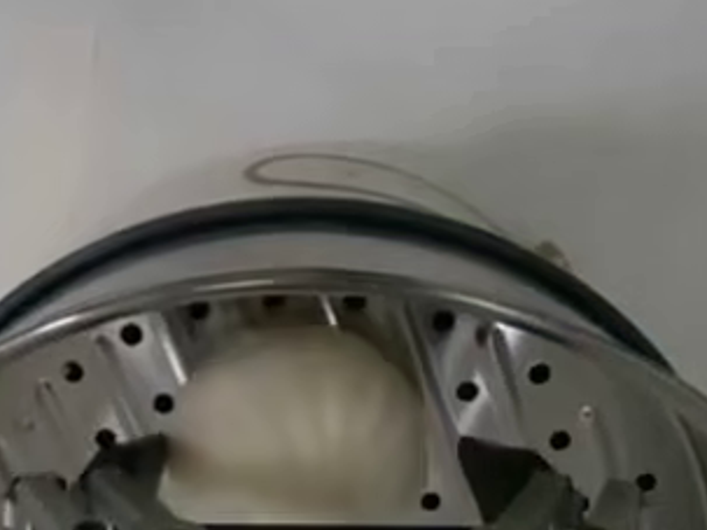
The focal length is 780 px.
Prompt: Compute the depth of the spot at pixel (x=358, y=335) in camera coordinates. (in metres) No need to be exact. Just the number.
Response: 0.25

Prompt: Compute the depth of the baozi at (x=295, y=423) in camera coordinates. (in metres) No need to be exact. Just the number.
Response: 0.23

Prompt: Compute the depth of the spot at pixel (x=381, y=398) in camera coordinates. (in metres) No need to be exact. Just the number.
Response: 0.24

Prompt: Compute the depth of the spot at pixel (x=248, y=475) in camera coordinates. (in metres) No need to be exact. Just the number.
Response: 0.23

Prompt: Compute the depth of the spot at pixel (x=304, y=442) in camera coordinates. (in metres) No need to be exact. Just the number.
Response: 0.23

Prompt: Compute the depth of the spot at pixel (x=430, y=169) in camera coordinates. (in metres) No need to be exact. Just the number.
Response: 0.38

